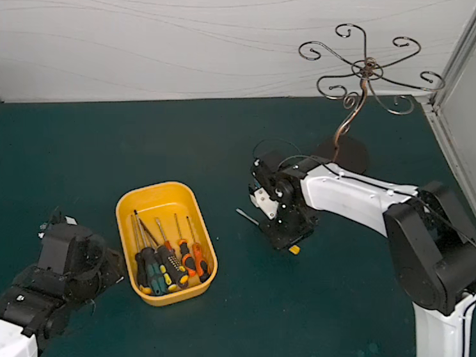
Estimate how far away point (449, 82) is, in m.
1.187
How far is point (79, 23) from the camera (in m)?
1.076
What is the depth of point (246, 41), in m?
1.144
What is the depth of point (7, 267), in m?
0.630
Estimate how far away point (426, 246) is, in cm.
53.5
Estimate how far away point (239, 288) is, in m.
0.912
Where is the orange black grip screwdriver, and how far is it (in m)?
(201, 268), 0.906 m
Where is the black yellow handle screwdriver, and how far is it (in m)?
(142, 255), 0.920 m
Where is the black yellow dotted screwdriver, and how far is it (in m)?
(173, 265), 0.890 m
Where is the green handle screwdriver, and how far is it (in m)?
(150, 260), 0.909 m
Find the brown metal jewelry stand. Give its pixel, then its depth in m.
(345, 89), 0.789 m
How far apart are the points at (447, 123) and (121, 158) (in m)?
0.867
